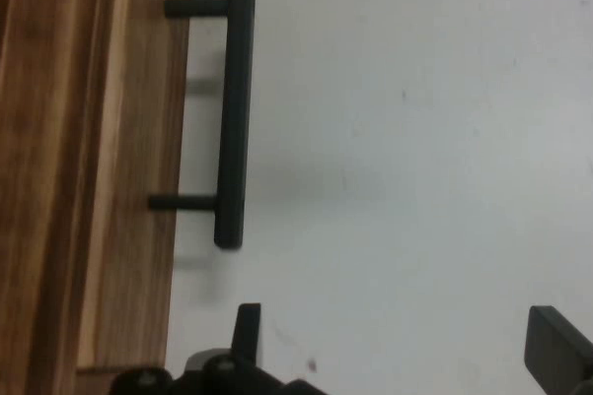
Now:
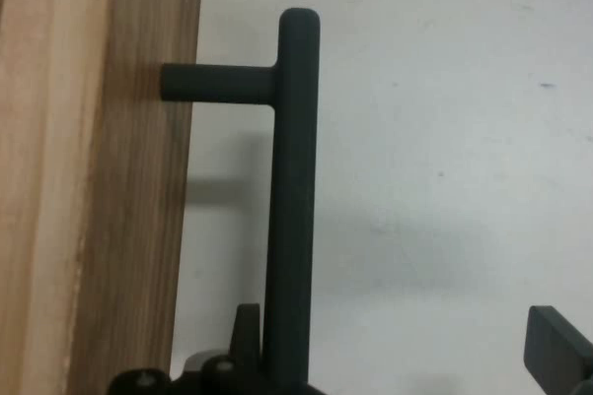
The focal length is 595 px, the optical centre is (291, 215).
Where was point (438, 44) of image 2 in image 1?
out of view
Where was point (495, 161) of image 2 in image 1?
[554, 52]
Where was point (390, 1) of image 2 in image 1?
out of view
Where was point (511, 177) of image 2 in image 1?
[564, 63]
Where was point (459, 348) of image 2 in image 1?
[531, 170]
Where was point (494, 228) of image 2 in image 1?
[554, 95]
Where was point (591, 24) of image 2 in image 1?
out of view
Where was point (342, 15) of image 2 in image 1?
out of view
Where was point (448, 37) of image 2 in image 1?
out of view
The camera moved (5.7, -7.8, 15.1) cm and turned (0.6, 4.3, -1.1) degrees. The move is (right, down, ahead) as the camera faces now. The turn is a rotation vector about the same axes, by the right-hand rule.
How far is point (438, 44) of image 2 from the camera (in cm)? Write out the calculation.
In image 1: out of view, so can't triangulate
Estimated depth ≈ 28.2 cm
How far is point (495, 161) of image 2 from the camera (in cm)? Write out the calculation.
In image 1: (554, 52)
Lens distortion: small
Corrected for the turn = (554, 52) rotated by (-0.6, -4.3, 1.1) degrees = (504, 68)
Shift in y = 68 - 161 = -93 px
Pixels from centre = 68 - 215 = -147 px
Depth = (focal length × move down - pixels from centre × move ahead) / shift = (595 × (-7.8) - (-147) × 15.1) / (-93) = (-4641 - (-2219.7)) / (-93) = -2421.3 / (-93) = 26.0 cm
